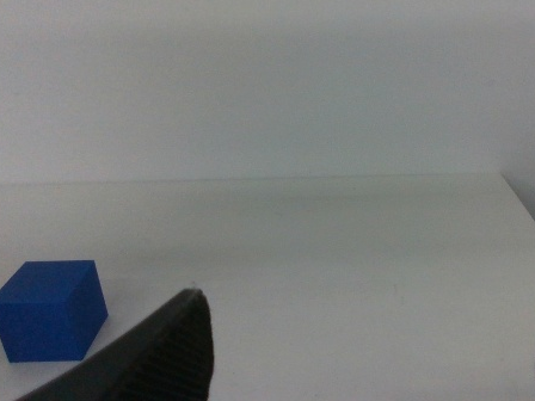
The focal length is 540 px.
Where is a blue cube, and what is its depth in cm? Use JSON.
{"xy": [48, 309], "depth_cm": 35.3}
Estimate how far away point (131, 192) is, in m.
0.634
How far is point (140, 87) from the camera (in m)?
0.615
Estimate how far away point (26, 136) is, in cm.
63.4
